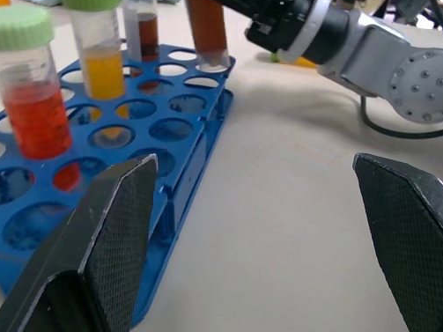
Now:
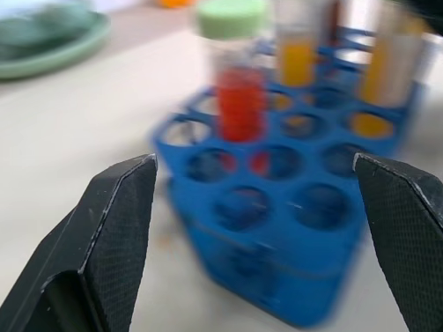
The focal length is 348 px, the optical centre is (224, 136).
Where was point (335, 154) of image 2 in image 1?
hidden
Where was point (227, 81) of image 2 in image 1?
[16, 96]
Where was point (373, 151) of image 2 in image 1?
[174, 152]
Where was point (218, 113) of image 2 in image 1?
[12, 130]
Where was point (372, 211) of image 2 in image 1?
on the gripper
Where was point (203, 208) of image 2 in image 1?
out of view
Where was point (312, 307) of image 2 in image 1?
hidden
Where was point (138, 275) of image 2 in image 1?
on the gripper
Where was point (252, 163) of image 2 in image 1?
[55, 178]
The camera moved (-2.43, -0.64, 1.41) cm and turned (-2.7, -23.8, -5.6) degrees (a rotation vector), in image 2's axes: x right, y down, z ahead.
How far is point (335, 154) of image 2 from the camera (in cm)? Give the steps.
In image 1: hidden, so can't triangulate
Depth: about 18.7 cm
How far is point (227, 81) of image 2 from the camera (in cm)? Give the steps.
In image 1: (16, 96)
Lens distortion: small
Corrected for the turn = (16, 96) rotated by (2.7, 23.8, 5.6) degrees = (185, 75)
Disparity in x = 185 - 227 = -42 px
Pixels from centre = 185 - 224 = -39 px
Depth = (focal length * move right - pixels from centre * move ahead) / disparity = (348 * (-2.43) - (-39) * 1.41) / (-42) = (-845.64 - (-54.99)) / (-42) = -790.65 / (-42) = 18.8 cm
